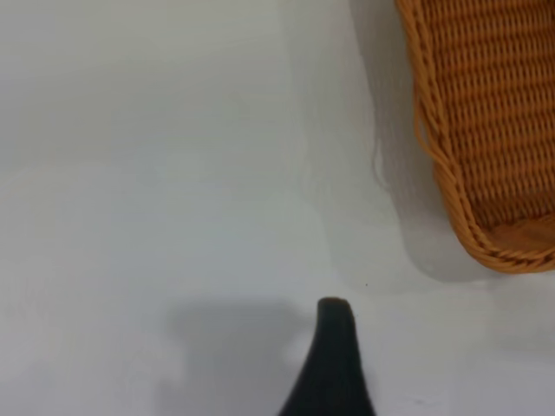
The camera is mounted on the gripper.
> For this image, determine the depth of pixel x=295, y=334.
420 mm
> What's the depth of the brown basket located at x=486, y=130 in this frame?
439 mm
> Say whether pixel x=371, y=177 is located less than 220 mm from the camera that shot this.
No
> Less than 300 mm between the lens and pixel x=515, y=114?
No
